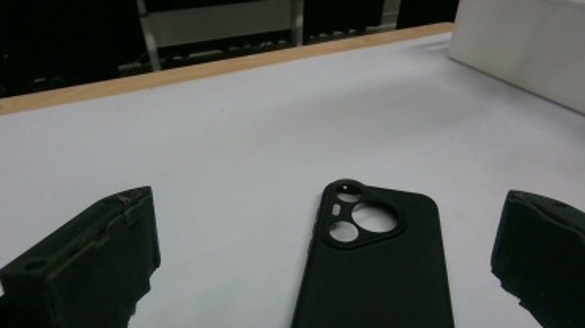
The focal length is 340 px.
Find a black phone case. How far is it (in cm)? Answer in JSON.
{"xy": [372, 290], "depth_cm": 17.6}
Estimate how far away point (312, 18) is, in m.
2.340
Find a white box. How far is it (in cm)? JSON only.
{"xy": [544, 54], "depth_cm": 35.6}
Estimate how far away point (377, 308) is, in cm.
16.8
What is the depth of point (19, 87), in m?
1.450
